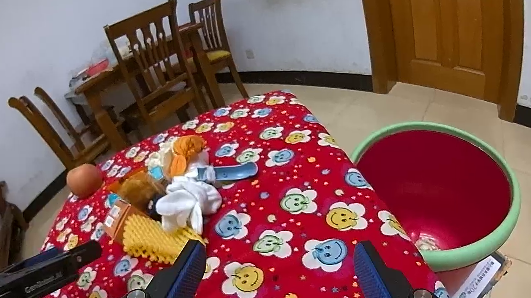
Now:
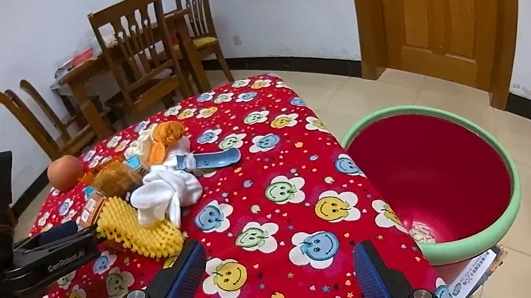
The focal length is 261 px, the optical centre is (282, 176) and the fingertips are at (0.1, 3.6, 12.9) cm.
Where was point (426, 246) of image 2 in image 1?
[430, 254]
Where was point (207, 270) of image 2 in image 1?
[226, 272]
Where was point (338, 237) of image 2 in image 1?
[346, 244]
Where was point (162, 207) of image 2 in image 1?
[184, 215]
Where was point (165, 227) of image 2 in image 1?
[186, 233]
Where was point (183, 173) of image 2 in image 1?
[204, 184]
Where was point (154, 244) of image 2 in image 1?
[176, 249]
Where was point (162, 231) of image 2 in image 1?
[184, 237]
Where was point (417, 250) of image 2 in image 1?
[418, 256]
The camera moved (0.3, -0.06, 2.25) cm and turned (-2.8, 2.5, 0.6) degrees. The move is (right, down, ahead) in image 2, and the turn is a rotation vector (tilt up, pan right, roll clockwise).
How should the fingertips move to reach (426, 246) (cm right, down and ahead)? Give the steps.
In image 1: (430, 254)
Lens distortion: too large to triangulate
Estimated depth ≈ 20.3 cm
Right of the camera ≈ 13.0 cm
Down from the camera ≈ 6.4 cm
Offset = (right, down, depth) - fingertips = (13.0, 6.4, 20.3) - (0.1, 3.6, 12.9) = (12.9, 2.8, 7.4) cm
Is that point where the fingertips would close? no
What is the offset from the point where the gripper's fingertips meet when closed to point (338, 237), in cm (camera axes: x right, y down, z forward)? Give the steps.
In image 1: (346, 244)
Lens distortion: small
Corrected for the turn = (346, 244) rotated by (2.8, -2.5, -0.6) degrees = (334, 229)
Shift in y = 229 - 237 = -8 px, too small to triangulate
Estimated depth ≈ 19.7 cm
Right of the camera ≈ 4.4 cm
Down from the camera ≈ 4.8 cm
Offset = (right, down, depth) - fingertips = (4.4, 4.8, 19.7) - (0.1, 3.6, 12.9) = (4.3, 1.2, 6.8) cm
Is that point where the fingertips would close? no
